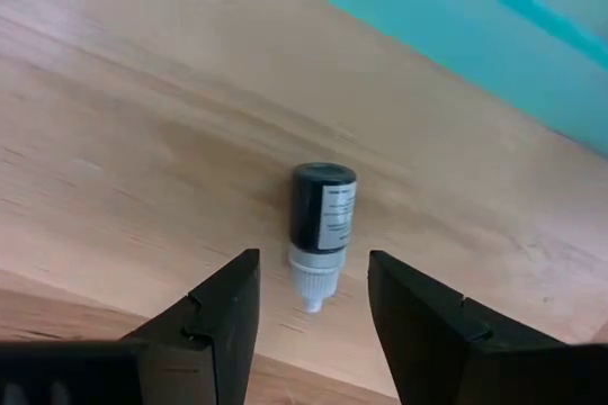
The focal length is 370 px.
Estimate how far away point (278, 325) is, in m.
0.136
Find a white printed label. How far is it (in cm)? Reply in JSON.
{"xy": [337, 195], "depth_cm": 10.2}
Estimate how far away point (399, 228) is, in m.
0.126
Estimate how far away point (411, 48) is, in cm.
10.6
